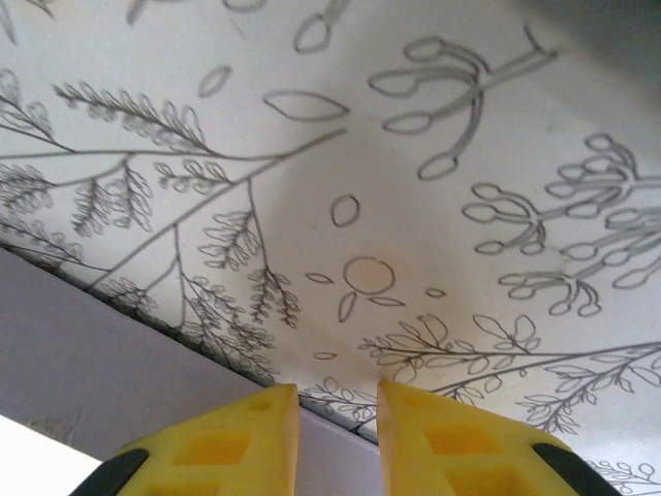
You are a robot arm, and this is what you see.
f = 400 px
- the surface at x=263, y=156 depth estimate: 6.1 centimeters
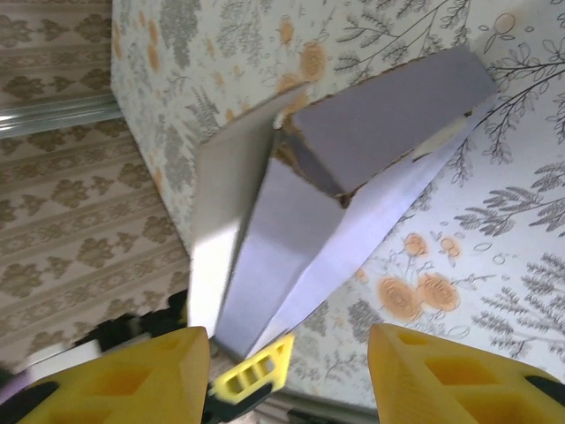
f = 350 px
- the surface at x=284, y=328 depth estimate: 21.8 centimeters
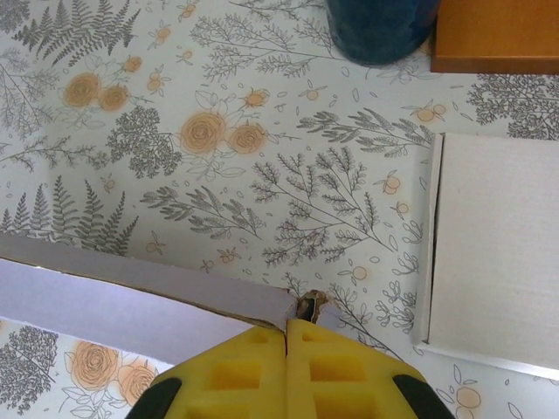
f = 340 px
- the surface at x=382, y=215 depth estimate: 24.0 centimeters
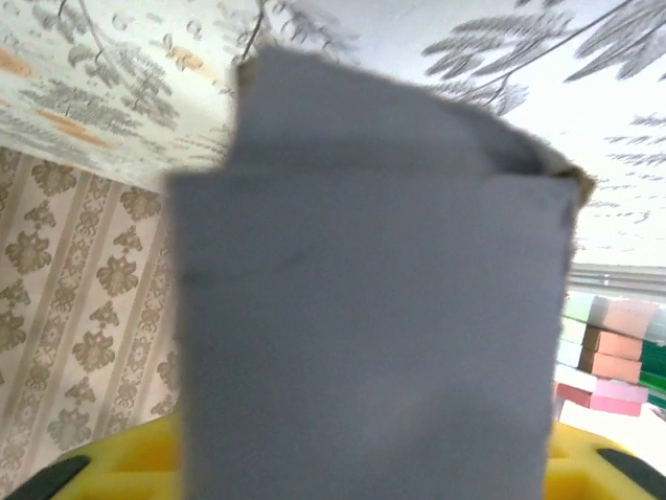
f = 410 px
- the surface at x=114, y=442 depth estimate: 6.7 centimeters
